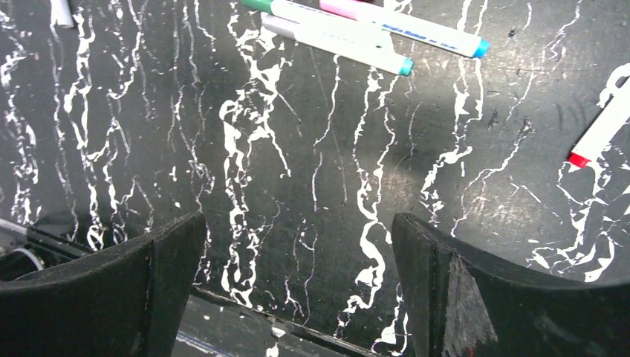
left shift needed to align gripper with the red-ended pen? Return a boolean. Answer: False
How far must I push the gripper forward so the fingertips line up with the red-ended pen? Answer: 7.4 centimeters.
